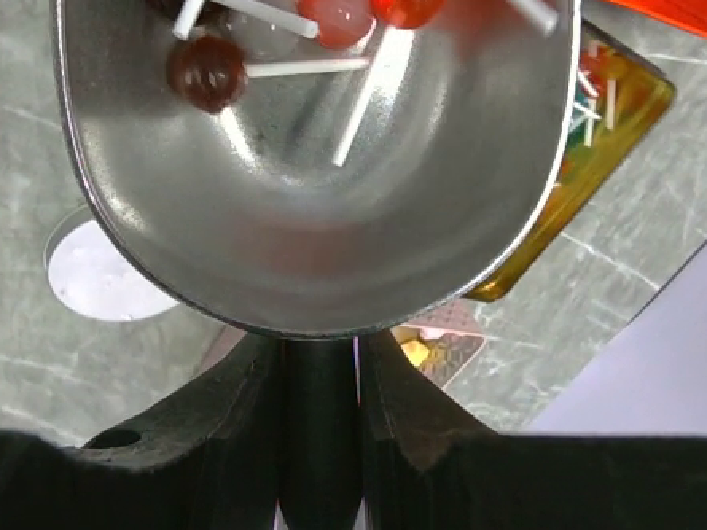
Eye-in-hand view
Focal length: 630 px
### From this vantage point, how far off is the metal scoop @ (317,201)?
12.0 cm

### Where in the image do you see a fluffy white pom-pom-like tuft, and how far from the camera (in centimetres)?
I can't answer that: there isn't a fluffy white pom-pom-like tuft in the photo.

